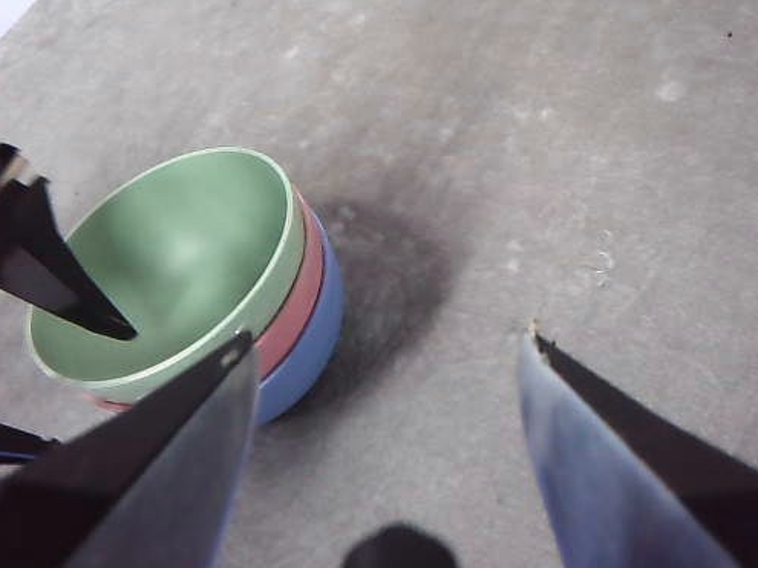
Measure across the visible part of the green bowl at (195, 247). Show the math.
True size ≈ 14.4 cm
Edge pixels: (29, 345), (298, 202)
Apparent size = √((298 − 29)² + (345 − 202)²) = 305 px
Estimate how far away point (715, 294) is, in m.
0.350
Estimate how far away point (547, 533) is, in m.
0.318
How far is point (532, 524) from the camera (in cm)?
32.2
